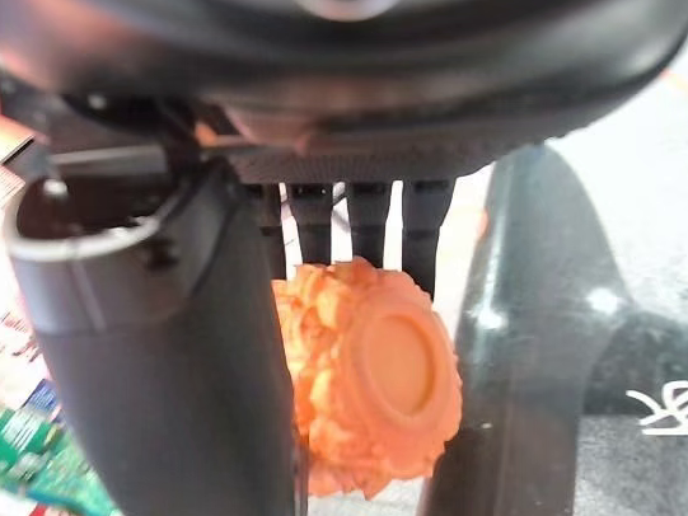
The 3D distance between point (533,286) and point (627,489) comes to 9.0 cm.
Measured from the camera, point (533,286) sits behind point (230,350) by 12.4 cm.
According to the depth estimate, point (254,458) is 6.0 cm from the camera.
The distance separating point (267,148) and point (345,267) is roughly 6.3 cm.
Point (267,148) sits 6.2 cm from the camera.
